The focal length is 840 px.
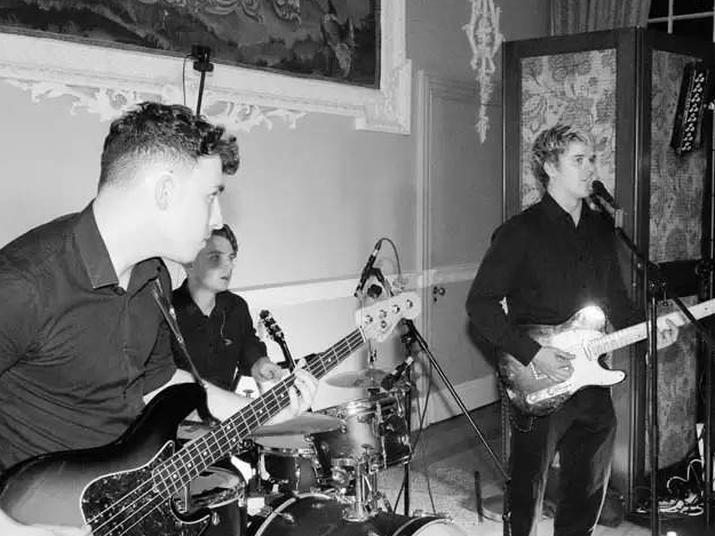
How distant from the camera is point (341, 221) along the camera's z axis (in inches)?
202

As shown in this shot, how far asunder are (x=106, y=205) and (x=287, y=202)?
283cm

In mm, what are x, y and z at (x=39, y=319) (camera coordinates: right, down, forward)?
(-653, 106, 1734)

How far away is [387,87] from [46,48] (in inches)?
94.8

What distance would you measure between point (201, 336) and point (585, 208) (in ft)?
5.66

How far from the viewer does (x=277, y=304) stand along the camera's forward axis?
4.66 metres

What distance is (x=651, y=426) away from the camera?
8.29 feet

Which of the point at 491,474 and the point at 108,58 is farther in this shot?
the point at 491,474

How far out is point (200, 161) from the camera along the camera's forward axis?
194cm

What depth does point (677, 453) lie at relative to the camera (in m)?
5.05

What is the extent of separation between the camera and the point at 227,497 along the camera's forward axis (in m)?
2.30

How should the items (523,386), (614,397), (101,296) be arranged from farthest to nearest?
1. (614,397)
2. (523,386)
3. (101,296)

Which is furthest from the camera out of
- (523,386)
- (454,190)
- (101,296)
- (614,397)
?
(454,190)

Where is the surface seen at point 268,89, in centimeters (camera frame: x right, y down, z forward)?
(-48, -96, 454)

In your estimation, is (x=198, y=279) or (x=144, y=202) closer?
(x=144, y=202)

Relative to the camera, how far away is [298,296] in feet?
15.7

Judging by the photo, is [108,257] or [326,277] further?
[326,277]

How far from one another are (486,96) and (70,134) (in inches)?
138

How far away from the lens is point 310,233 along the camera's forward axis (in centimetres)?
492

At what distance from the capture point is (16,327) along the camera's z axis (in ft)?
5.53

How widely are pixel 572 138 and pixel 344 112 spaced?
79.3 inches

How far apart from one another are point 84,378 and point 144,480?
1.01 ft

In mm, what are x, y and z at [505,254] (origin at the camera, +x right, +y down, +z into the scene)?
(579, -53, 3280)
